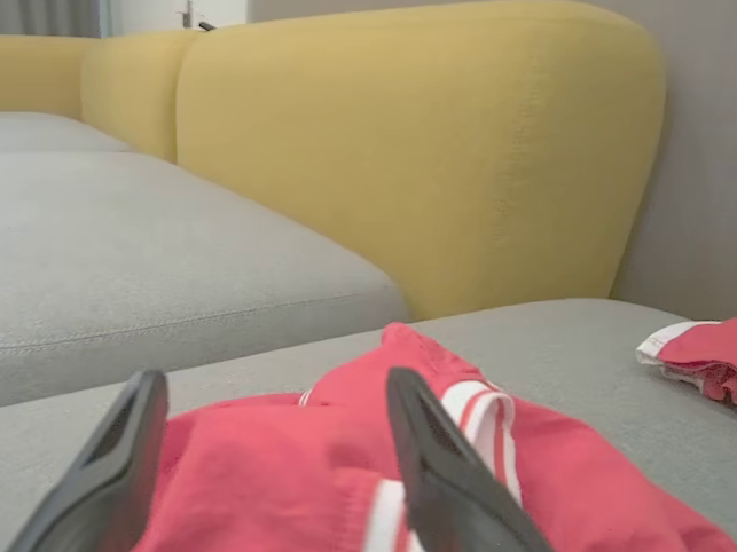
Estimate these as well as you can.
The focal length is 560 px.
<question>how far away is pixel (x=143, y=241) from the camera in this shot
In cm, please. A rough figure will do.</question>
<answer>70 cm</answer>
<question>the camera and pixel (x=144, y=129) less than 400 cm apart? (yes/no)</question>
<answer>yes</answer>
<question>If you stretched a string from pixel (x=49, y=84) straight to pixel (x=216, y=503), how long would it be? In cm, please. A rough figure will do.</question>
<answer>278 cm</answer>
